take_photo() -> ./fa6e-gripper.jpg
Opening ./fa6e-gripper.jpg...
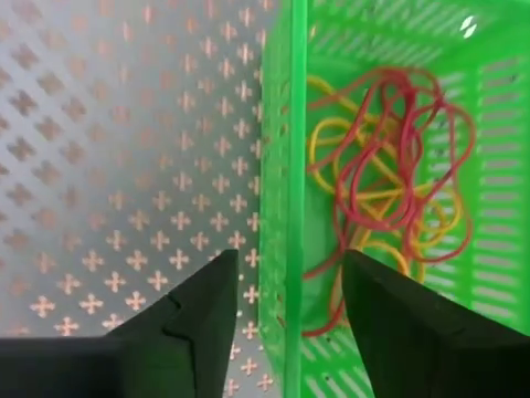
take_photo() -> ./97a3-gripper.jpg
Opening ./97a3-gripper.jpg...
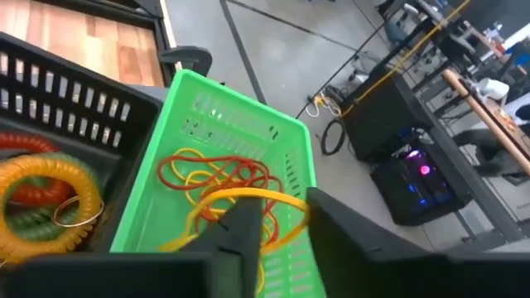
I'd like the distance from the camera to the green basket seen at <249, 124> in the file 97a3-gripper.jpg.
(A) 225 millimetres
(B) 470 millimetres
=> (A) 225 millimetres
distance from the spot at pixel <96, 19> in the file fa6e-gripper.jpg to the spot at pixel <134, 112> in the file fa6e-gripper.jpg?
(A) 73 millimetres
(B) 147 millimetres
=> (A) 73 millimetres
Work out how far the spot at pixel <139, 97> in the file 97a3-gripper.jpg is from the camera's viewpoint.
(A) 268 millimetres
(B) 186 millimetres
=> (B) 186 millimetres
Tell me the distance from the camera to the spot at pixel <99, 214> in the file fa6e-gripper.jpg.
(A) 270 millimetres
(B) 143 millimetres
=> (A) 270 millimetres
